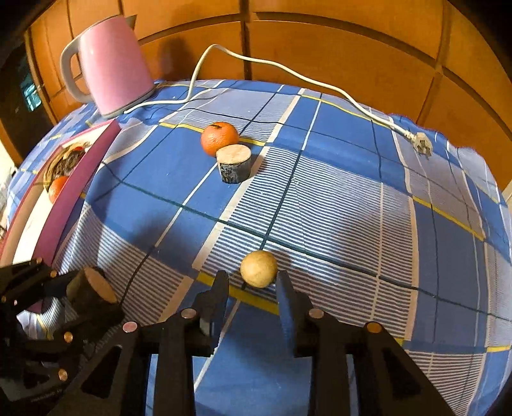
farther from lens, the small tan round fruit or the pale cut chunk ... The pale cut chunk.
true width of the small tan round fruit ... 2.2 centimeters.
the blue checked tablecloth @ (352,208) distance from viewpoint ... 15.5 centimeters.
